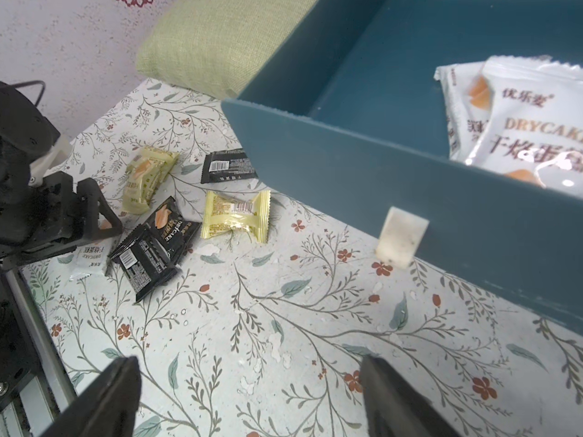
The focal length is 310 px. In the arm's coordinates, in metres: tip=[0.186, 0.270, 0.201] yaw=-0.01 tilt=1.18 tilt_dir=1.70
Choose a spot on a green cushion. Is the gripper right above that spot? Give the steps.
Green cushion: at (216, 36)
Where the gripper would land: (326, 436)
Gap right in the image ≈ -0.066 m
Gap up in the image ≈ 0.382 m
Image right, in the arm's axes = (cos(yaw), sin(yaw)) = (cos(-0.01), sin(-0.01)) = (1.000, -0.010)
Image up, in the arm's axes = (-sin(yaw), cos(yaw)) = (0.010, 1.000)
Move = gap right × image right + gap up × image up = -0.066 × (1.000, -0.010) + 0.382 × (0.010, 1.000) = (-0.062, 0.383) m
Target = tip + move = (0.186, 0.270) + (-0.062, 0.383) = (0.124, 0.653) m
Distance to move = √((-0.062)² + 0.383²) = 0.388 m
Lined up (within 0.02 m)? 0.388 ≥ 0.02, so no
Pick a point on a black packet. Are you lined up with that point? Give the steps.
Black packet: at (149, 269)
Where the gripper would land: (326, 436)
Gap right in the image ≈ -0.174 m
Gap up in the image ≈ 0.146 m
Image right, in the arm's axes = (cos(yaw), sin(yaw)) = (cos(-0.01), sin(-0.01)) = (1.000, -0.010)
Image up, in the arm's axes = (-sin(yaw), cos(yaw)) = (0.010, 1.000)
Move = gap right × image right + gap up × image up = -0.174 × (1.000, -0.010) + 0.146 × (0.010, 1.000) = (-0.173, 0.148) m
Target = tip + move = (0.186, 0.270) + (-0.173, 0.148) = (0.013, 0.418) m
Distance to move = √((-0.173)² + 0.148²) = 0.228 m
Lined up (within 0.02 m)? 0.228 ≥ 0.02, so no
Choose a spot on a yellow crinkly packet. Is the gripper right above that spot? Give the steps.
Yellow crinkly packet: at (229, 213)
Where the gripper would land: (326, 436)
Gap right in the image ≈ -0.075 m
Gap up in the image ≈ 0.188 m
Image right, in the arm's axes = (cos(yaw), sin(yaw)) = (cos(-0.01), sin(-0.01)) = (1.000, -0.010)
Image up, in the arm's axes = (-sin(yaw), cos(yaw)) = (0.010, 1.000)
Move = gap right × image right + gap up × image up = -0.075 × (1.000, -0.010) + 0.188 × (0.010, 1.000) = (-0.073, 0.189) m
Target = tip + move = (0.186, 0.270) + (-0.073, 0.189) = (0.113, 0.459) m
Distance to move = √((-0.073)² + 0.189²) = 0.203 m
Lined up (within 0.02 m)? 0.203 ≥ 0.02, so no
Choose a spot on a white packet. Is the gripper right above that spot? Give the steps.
White packet: at (565, 110)
Where the gripper would land: (326, 436)
Gap right in the image ≈ 0.125 m
Gap up in the image ≈ 0.080 m
Image right, in the arm's axes = (cos(yaw), sin(yaw)) = (cos(-0.01), sin(-0.01)) = (1.000, -0.010)
Image up, in the arm's axes = (-sin(yaw), cos(yaw)) = (0.010, 1.000)
Move = gap right × image right + gap up × image up = 0.125 × (1.000, -0.010) + 0.080 × (0.010, 1.000) = (0.126, 0.079) m
Target = tip + move = (0.186, 0.270) + (0.126, 0.079) = (0.312, 0.349) m
Distance to move = √(0.126² + 0.079²) = 0.149 m
Lined up (within 0.02 m)? 0.149 ≥ 0.02, so no
